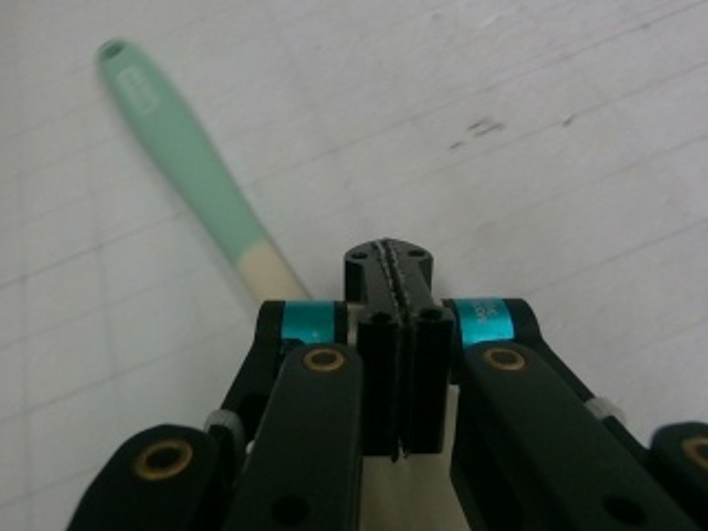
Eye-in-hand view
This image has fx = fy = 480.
What distance separates the spot at column 616, row 401 from the camera? Roughly is fine. Use a full sentence.
In camera coordinates, the spot at column 616, row 401 has a depth of 96 millimeters.
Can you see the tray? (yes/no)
no
Can you tell how far the utensil located at column 184, row 142 is from the camera? Roughly is fine. Use a full sentence. (Use "unknown" if it's out of view.)
Along the camera's viewing axis, the utensil located at column 184, row 142 is 142 millimeters out.
